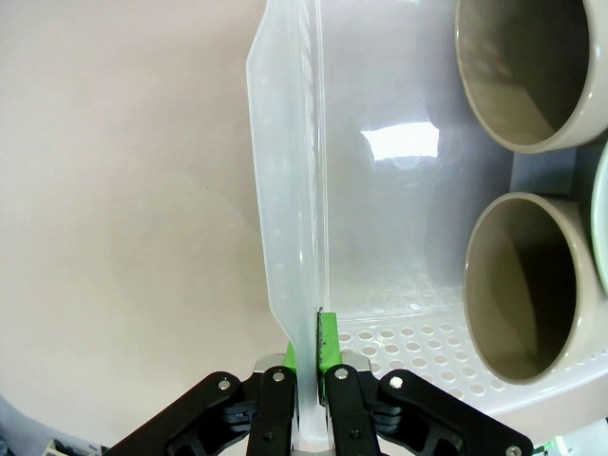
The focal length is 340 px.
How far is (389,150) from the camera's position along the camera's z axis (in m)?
0.168

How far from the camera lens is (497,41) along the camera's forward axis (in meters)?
0.135

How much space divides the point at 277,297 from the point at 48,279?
223 mm

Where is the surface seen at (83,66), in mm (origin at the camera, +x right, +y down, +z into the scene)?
(-127, -96, 153)

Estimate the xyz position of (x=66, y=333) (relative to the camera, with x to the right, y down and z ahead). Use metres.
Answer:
(-0.202, 0.086, 0.235)

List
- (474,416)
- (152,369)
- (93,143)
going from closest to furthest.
(474,416) → (93,143) → (152,369)

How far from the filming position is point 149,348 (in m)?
0.231

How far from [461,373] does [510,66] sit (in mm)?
166

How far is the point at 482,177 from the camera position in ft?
0.561

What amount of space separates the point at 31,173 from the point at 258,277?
6.84 inches

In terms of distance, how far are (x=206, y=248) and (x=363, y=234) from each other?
0.294 feet

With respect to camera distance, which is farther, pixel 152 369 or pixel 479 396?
pixel 152 369

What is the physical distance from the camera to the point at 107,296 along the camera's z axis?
215mm

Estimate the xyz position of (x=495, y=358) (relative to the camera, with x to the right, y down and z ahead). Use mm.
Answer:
(94, 62, 143)

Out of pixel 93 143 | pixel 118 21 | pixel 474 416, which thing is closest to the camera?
pixel 474 416

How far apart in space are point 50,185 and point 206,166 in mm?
116

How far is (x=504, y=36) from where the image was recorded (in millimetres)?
133

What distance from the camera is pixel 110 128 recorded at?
168mm

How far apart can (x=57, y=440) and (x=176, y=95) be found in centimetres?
49.7

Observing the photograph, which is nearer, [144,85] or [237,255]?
[144,85]

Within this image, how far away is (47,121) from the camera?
16.6 centimetres

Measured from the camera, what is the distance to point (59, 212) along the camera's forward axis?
7.50 inches
